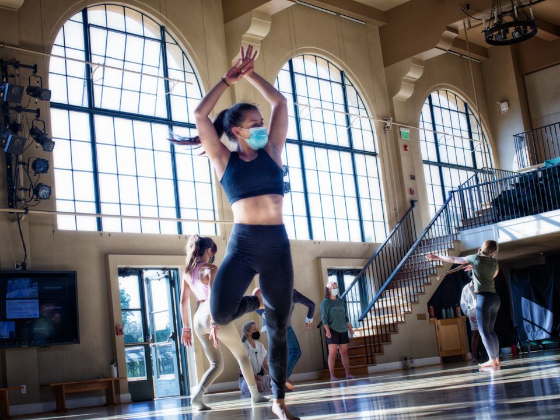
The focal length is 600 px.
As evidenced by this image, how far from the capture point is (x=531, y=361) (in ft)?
22.0

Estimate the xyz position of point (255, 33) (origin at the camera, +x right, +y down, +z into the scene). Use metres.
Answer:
(-0.42, -3.03, 10.29)

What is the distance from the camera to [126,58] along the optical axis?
932 cm

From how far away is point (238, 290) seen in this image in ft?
8.20

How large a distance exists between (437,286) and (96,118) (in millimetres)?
6567

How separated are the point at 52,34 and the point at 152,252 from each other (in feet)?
11.0

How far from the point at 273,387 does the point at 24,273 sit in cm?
552

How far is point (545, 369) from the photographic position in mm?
4639

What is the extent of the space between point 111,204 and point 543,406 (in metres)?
7.31

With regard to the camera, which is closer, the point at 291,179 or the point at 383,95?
the point at 291,179

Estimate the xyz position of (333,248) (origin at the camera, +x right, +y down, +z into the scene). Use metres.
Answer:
(1.00, 0.71, 11.12)

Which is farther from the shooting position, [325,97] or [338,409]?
[325,97]

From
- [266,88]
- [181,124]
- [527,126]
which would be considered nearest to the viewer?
[266,88]

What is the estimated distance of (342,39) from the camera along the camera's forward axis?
1257 cm

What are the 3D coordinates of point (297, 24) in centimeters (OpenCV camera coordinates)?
(34, -363, 1172)

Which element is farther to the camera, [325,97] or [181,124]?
[325,97]

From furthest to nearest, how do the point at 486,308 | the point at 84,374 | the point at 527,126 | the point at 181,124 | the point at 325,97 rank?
1. the point at 527,126
2. the point at 325,97
3. the point at 181,124
4. the point at 84,374
5. the point at 486,308

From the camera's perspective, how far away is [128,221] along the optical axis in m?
8.66

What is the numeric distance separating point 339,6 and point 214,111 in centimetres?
386

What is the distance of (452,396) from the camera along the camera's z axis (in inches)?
116

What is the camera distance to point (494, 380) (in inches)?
155

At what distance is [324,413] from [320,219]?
852 cm

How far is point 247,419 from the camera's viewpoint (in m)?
2.89
